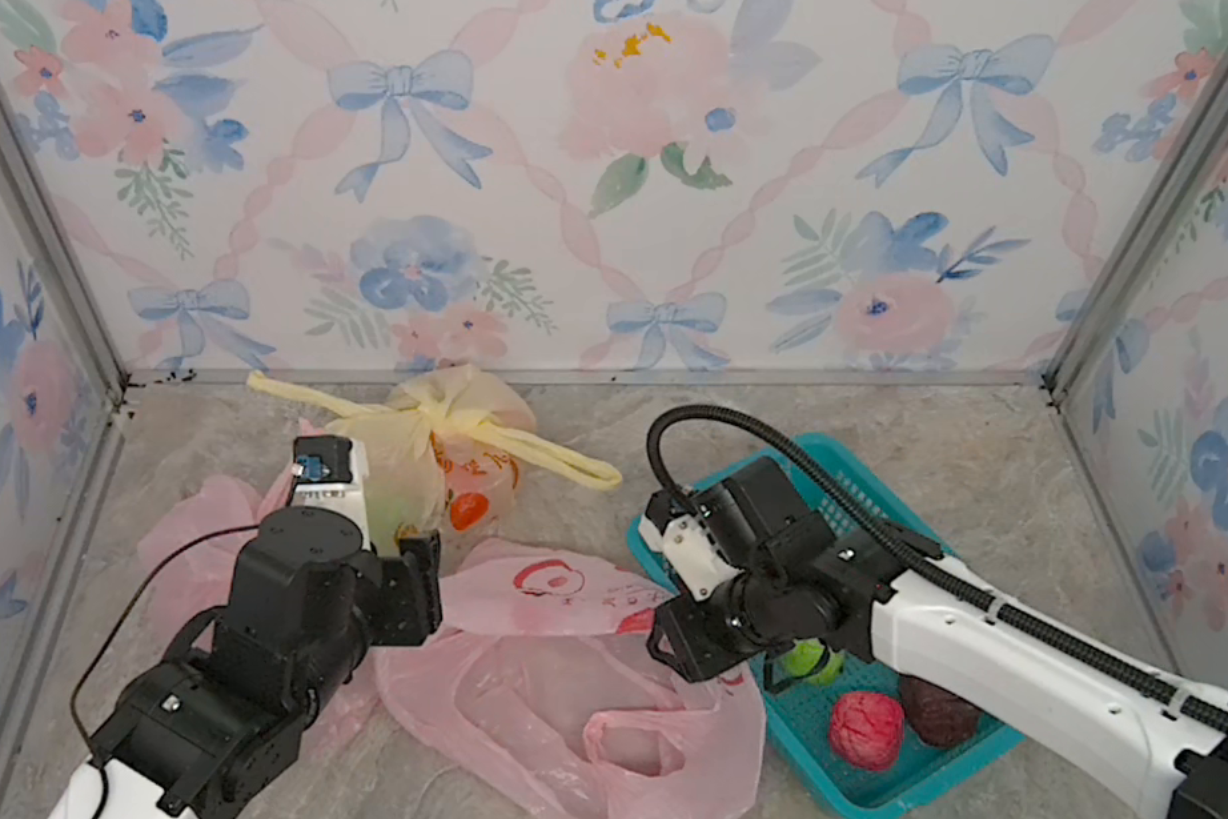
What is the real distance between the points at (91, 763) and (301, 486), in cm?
19.9
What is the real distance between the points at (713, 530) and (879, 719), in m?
0.312
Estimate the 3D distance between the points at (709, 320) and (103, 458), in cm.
75.2
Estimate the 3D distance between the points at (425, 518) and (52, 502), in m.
0.461
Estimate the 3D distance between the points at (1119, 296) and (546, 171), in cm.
66.7
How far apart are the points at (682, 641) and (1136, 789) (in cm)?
32.8
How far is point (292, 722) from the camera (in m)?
0.529
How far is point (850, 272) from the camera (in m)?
1.163
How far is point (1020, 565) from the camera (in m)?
1.066
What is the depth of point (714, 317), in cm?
121.0
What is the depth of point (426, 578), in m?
0.663
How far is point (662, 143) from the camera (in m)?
1.036
